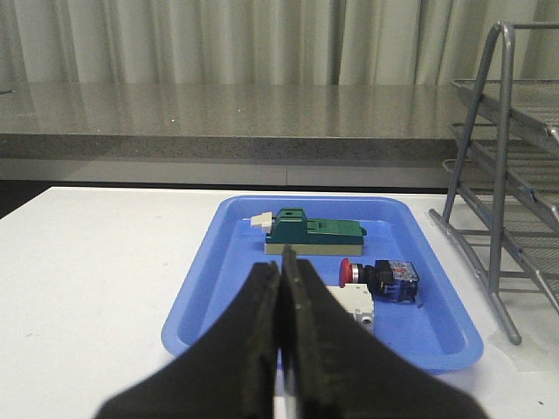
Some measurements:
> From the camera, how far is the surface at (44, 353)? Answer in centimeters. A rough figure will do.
38 cm.
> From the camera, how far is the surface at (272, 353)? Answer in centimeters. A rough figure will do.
9 cm.
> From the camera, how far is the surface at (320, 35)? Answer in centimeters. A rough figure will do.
113 cm.
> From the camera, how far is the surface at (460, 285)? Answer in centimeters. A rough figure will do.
47 cm.
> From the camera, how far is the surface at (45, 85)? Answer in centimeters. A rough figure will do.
119 cm.
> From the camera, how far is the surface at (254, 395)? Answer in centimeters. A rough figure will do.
6 cm.
